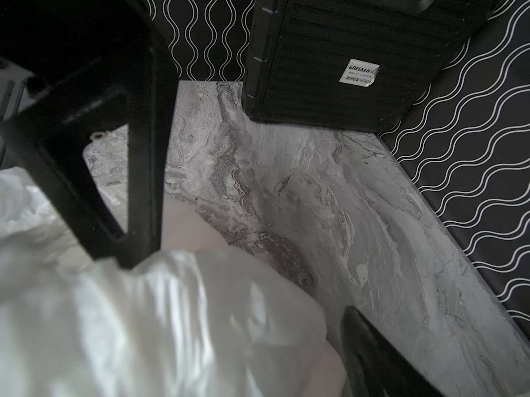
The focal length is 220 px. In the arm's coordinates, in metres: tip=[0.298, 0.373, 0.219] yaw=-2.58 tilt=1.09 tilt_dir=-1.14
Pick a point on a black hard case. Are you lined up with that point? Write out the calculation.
Black hard case: pixel (331, 69)
Where the gripper would land, going straight down: (217, 346)
Offset right in the image ≈ 0.140 m
Offset up in the image ≈ 0.386 m
Image right, in the arm's axes = (cos(yaw), sin(yaw)) = (cos(-2.58), sin(-2.58)) = (-0.846, -0.533)
Image up, in the arm's axes = (-sin(yaw), cos(yaw)) = (0.533, -0.846)
Move = offset right × image right + offset up × image up = 0.140 × (-0.846, -0.533) + 0.386 × (0.533, -0.846) = (0.087, -0.401) m
Target = tip + move = (0.298, 0.373) + (0.087, -0.401) = (0.385, -0.028) m
Length of the move = √(0.087² + (-0.401)²) = 0.410 m
Lined up (within 0.02 m)? 0.410 ≥ 0.02, so no
